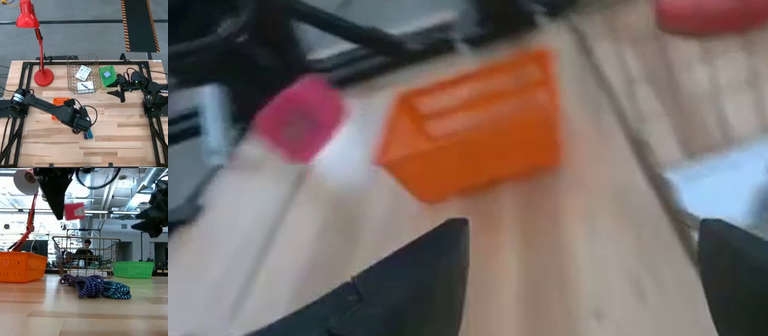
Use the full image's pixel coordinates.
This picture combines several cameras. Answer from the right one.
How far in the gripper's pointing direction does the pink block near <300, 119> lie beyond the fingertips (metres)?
That'd be 0.154m.
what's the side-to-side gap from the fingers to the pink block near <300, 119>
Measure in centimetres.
About 13.1cm to the left, I think.
